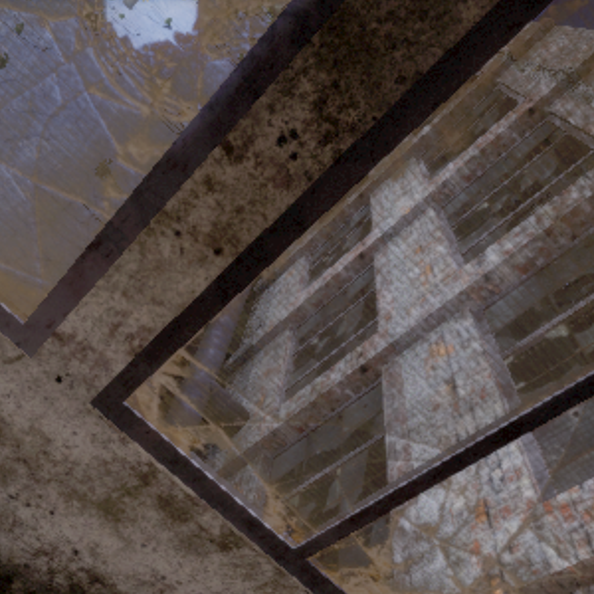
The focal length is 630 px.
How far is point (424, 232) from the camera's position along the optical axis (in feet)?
37.9

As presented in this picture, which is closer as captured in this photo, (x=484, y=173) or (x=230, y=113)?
(x=230, y=113)

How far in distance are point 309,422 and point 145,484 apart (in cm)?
742

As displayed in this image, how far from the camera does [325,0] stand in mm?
1303

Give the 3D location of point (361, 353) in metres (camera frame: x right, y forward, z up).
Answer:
(0.82, 8.96, -0.83)

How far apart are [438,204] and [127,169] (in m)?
8.91

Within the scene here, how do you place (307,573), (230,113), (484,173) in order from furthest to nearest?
(484,173), (307,573), (230,113)

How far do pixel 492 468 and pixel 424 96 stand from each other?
15.6ft

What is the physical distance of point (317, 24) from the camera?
1.32m

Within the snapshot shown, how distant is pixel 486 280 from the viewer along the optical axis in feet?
26.6

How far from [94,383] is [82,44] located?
22.3m

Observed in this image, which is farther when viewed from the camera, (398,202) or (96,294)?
(398,202)

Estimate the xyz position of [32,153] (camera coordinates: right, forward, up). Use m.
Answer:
(-5.99, 14.02, 3.19)

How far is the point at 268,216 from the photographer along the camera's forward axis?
1.46 meters

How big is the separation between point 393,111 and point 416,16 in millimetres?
165

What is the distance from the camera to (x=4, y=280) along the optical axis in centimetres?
1036

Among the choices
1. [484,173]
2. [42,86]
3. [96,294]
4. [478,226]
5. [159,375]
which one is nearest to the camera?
[96,294]

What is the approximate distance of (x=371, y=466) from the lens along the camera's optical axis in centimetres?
1368

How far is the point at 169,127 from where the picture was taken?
73.4ft

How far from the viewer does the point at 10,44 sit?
55.8 ft

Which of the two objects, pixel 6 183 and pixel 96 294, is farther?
pixel 6 183

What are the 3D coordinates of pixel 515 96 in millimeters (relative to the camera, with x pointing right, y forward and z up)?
(4094, 14169, 3784)

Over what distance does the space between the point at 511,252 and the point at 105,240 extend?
7100mm
